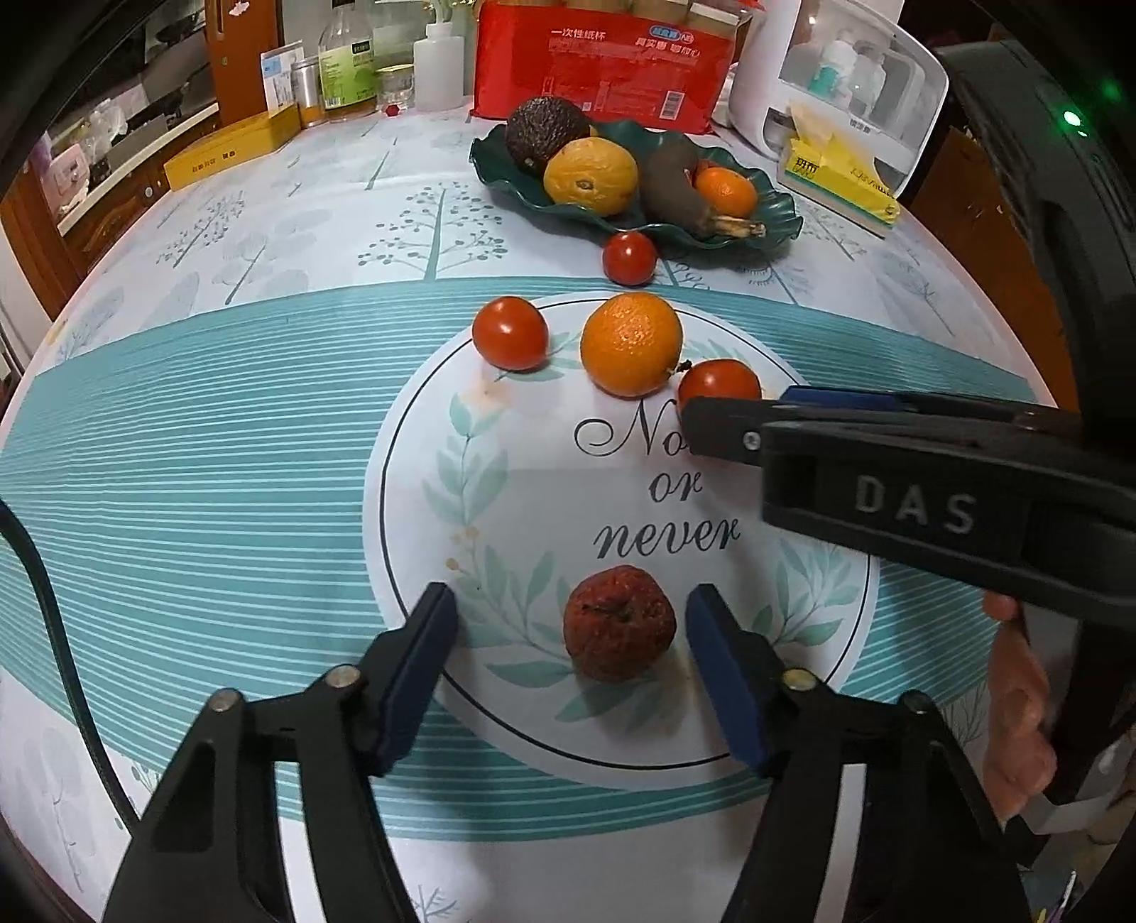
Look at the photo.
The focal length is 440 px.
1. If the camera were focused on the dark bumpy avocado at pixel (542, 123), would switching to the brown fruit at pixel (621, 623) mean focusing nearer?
yes
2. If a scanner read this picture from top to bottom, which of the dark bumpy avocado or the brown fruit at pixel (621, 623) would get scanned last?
the brown fruit
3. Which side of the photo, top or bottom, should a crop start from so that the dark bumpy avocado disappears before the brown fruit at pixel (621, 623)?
top
